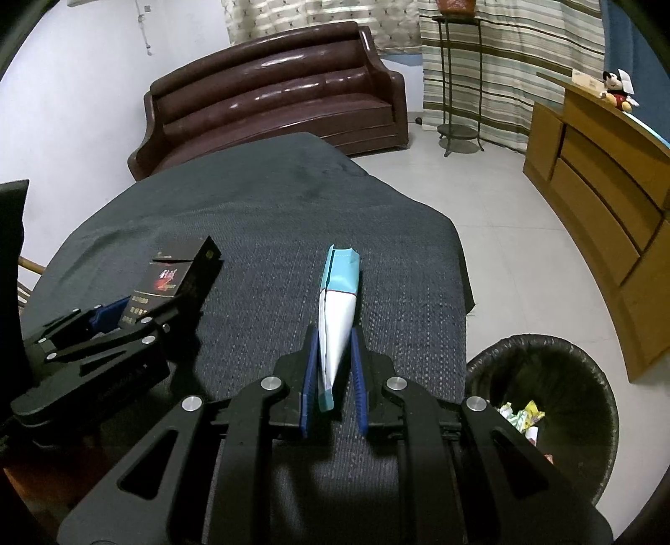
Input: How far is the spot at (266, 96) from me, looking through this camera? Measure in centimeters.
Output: It's 141.4 cm away.
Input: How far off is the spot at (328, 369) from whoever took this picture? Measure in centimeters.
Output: Approximately 10.1 cm.
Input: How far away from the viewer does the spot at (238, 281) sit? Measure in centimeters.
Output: It's roughly 16.4 cm from the lens.
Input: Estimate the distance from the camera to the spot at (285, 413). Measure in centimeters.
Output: Approximately 6.7 cm.
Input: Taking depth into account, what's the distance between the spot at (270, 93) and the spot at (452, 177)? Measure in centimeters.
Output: Somewhere around 129.5 cm.
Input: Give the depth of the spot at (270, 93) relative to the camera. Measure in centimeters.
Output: That's 141.4 cm.
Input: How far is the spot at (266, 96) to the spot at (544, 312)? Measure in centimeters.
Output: That's roughly 192.1 cm.
